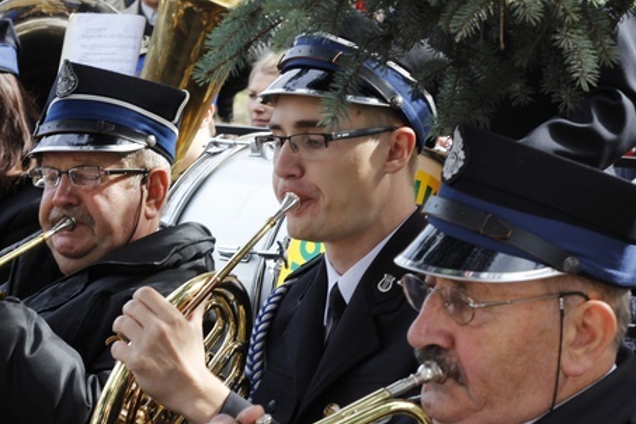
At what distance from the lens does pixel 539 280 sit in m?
2.39

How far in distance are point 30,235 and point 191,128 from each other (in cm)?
101

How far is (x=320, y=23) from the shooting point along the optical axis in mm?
2401

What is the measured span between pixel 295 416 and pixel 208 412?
0.36 meters

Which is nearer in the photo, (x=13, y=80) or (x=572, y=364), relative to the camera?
(x=572, y=364)

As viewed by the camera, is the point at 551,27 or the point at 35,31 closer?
the point at 551,27

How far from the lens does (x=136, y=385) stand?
128 inches

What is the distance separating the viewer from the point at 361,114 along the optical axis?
133 inches

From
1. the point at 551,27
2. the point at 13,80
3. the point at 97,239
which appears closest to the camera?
the point at 551,27

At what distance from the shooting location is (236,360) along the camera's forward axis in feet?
12.3

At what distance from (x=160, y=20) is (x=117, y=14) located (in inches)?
11.3

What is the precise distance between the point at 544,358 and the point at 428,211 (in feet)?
1.16

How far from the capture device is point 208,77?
2595mm

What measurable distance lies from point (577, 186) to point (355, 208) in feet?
3.36

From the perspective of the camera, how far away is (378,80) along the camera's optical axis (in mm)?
3335

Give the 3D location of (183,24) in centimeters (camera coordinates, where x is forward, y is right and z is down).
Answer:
(516, -52, -72)

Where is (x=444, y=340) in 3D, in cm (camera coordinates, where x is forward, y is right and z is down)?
(245, 23, 23)

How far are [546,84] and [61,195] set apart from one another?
6.13 feet

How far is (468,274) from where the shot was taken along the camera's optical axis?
240 centimetres

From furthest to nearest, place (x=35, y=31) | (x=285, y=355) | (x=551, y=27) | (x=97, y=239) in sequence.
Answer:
(x=35, y=31) > (x=97, y=239) > (x=285, y=355) > (x=551, y=27)

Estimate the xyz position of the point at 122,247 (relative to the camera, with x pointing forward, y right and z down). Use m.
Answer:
(3.89, -0.57, 0.10)

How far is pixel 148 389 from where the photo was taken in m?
2.86

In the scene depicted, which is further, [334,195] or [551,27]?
[334,195]
